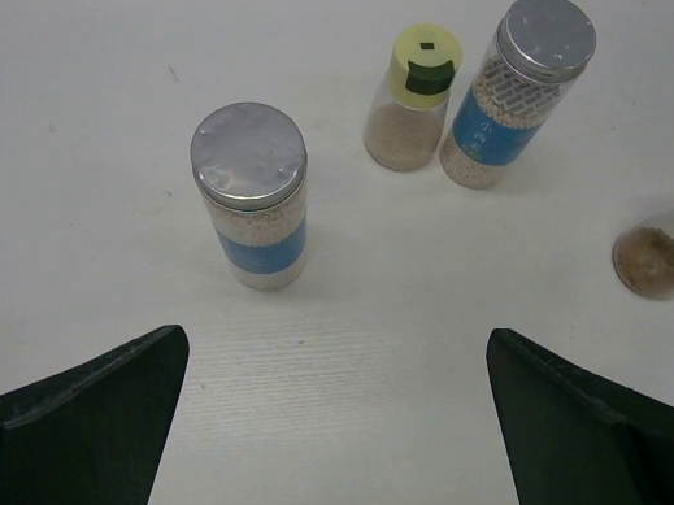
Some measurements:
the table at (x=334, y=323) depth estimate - 14.7 in.
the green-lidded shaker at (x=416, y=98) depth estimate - 13.7 in.
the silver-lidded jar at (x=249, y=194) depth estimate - 9.6 in.
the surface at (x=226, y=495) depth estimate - 12.9 in.
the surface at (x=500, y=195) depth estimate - 16.7 in.
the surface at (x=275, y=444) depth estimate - 13.4 in.
